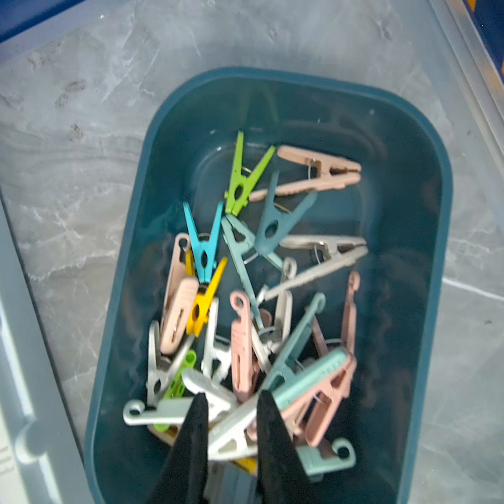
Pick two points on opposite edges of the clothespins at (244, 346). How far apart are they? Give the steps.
True size ≈ 6.8 cm
Endpoints: (243, 292), (246, 400)
Size in the image = √((246 − 243)² + (400 − 292)²) = 108 px
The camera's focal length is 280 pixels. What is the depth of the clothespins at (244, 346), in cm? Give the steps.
Depth = focal length × true size ÷ size in the image = 280 × 6.8 ÷ 108 = 17.6 cm
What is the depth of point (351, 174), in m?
0.195
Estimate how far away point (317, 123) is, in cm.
18.9
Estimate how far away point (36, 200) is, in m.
0.232
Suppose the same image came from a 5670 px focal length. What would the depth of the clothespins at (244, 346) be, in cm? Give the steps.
Depth = focal length × true size ÷ size in the image = 5670 × 6.8 ÷ 108 = 357.0 cm
